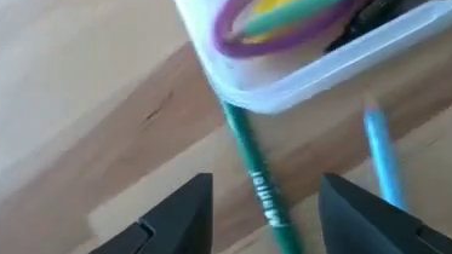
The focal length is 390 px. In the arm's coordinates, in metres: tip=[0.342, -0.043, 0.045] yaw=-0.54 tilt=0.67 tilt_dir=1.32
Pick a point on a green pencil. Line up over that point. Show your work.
Green pencil: at (261, 190)
Going straight down, the gripper lands at: (289, 208)
Gap right in the image ≈ -0.011 m
Gap up in the image ≈ 0.006 m
Image right, in the arm's axes = (cos(yaw), sin(yaw)) = (cos(-0.54), sin(-0.54)) = (0.858, -0.514)
Image up, in the arm's axes = (-sin(yaw), cos(yaw)) = (0.514, 0.858)
Move = gap right * image right + gap up * image up = -0.011 * (0.858, -0.514) + 0.006 * (0.514, 0.858) = (-0.006, 0.011) m
New position = tip + move = (0.342, -0.043) + (-0.006, 0.011) = (0.336, -0.032) m
Distance to move = sqrt((-0.006)^2 + 0.011^2) = 0.013 m
Lined up before the move (within 0.02 m)? 0.013 < 0.02, so yes
